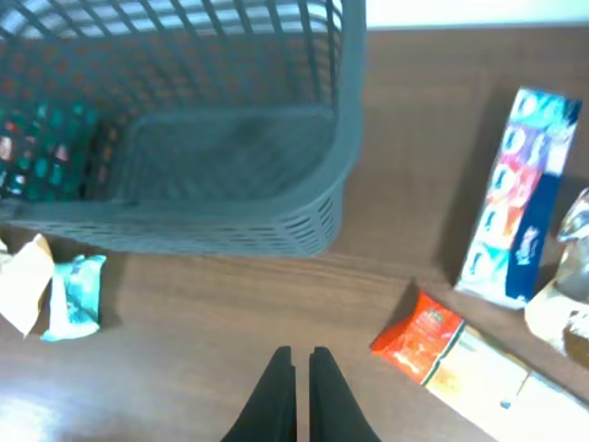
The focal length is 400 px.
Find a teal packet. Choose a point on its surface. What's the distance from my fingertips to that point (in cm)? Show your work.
Where the fingertips would meet: pixel (303, 366), depth: about 9.5 cm
Teal packet: pixel (75, 302), depth: about 54.9 cm
Forward = object depth - fingertip depth = 54.9 - 9.5 = 45.4 cm
Right of the fingertips: about -31.8 cm
Down from the fingertips: about 8.0 cm
Total distance = sqrt(forward^2 + right^2 + down^2) = sqrt(45.4^2 + (-31.8)^2 + 8.0^2) = 56.0 cm
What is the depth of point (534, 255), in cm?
43.4
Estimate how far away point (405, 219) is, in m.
0.532
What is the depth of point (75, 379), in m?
0.546
